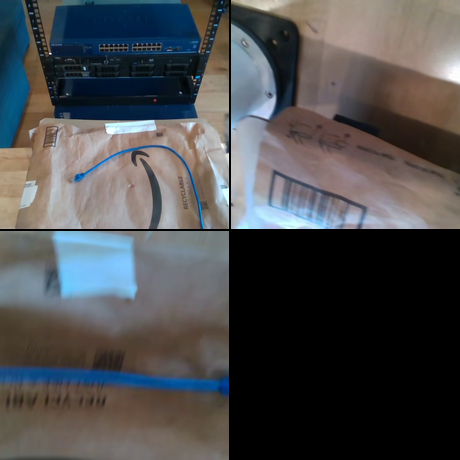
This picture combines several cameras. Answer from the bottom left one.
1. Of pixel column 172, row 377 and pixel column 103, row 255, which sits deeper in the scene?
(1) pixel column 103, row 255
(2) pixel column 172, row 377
2
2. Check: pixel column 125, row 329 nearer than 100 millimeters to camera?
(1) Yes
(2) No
2
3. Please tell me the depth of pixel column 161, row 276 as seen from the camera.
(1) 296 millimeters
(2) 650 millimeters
1
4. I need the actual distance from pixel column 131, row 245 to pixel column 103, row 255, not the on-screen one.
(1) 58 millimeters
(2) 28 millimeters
2
